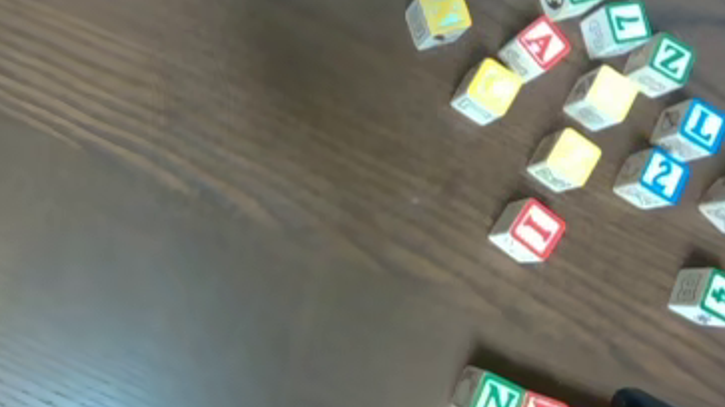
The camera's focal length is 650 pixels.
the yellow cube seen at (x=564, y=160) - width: 1.5 in
